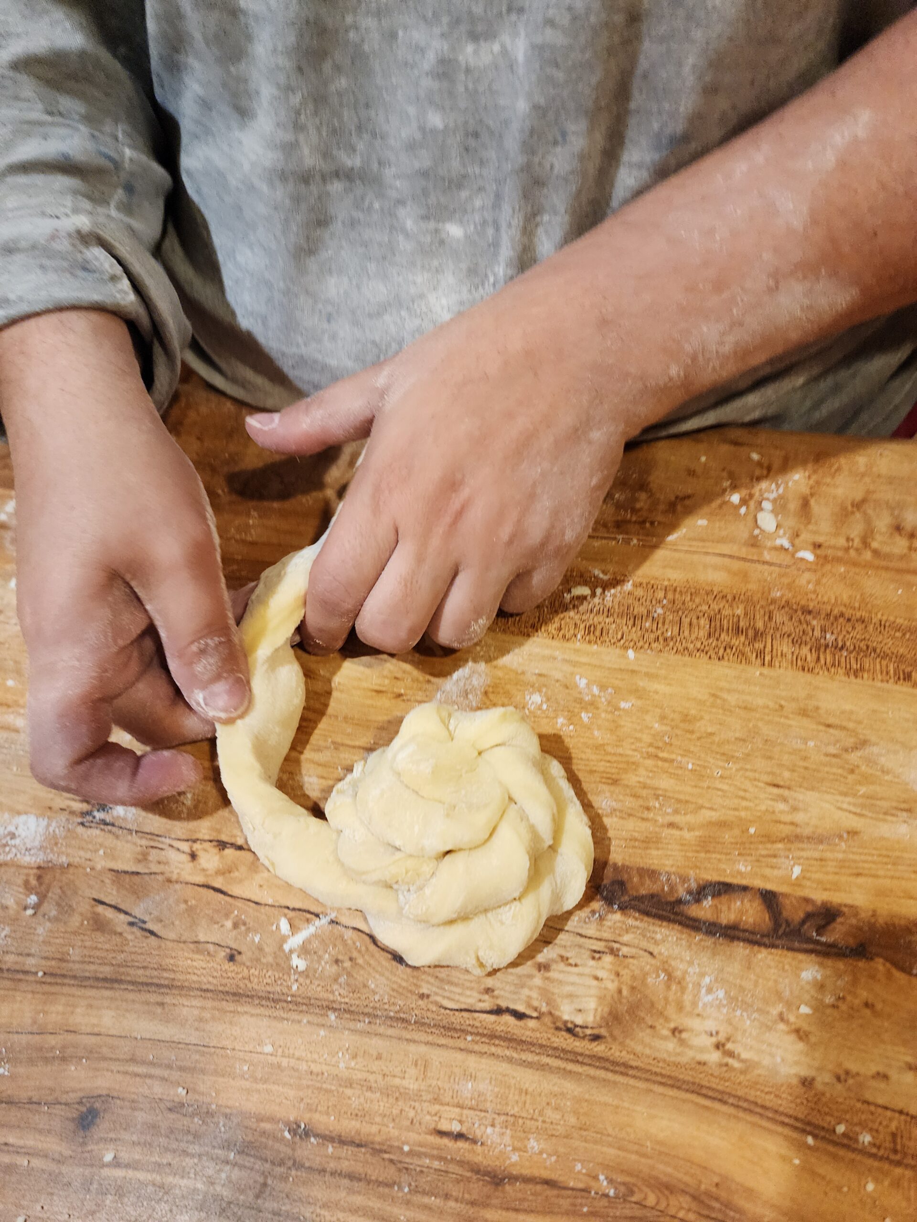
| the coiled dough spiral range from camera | 34.3 centimetres. |
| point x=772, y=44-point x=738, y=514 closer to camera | Point x=772, y=44. |
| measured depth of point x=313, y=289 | 39.3 centimetres. |
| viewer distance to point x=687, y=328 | 35.4 centimetres. |
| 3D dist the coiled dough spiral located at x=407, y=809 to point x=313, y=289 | 21.2 centimetres. |
